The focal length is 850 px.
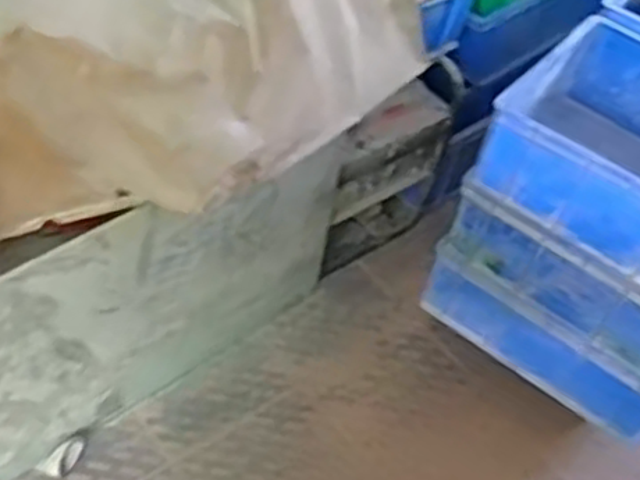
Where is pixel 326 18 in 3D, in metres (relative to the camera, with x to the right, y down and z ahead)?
(0.008, -0.334, 1.321)

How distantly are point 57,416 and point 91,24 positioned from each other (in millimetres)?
664

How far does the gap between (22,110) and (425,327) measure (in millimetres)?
954

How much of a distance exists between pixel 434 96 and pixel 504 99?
0.386m

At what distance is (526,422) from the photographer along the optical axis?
1.681 meters

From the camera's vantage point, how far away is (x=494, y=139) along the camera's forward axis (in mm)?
1303

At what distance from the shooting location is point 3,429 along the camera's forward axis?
51.66 inches

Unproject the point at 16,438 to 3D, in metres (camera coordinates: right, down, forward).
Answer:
(-0.504, 0.329, 1.356)

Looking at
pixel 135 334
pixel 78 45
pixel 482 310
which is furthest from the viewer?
pixel 482 310

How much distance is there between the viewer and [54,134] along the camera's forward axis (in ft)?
3.837

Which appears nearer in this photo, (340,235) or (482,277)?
(482,277)

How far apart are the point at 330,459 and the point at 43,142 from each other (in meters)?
0.772

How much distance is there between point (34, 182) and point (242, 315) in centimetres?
53.7

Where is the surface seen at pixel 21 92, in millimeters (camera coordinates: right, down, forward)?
(-389, -191, 1100)

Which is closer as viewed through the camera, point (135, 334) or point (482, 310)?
point (135, 334)

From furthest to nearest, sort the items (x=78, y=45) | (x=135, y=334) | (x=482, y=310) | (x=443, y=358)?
(x=443, y=358) → (x=482, y=310) → (x=135, y=334) → (x=78, y=45)

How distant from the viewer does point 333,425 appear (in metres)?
1.595

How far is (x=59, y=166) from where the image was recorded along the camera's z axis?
47.73 inches

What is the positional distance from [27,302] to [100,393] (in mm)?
331

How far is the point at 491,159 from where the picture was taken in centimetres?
132.0

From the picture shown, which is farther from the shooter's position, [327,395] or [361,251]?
[361,251]

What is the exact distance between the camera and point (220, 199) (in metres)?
1.263

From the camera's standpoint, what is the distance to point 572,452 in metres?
1.647
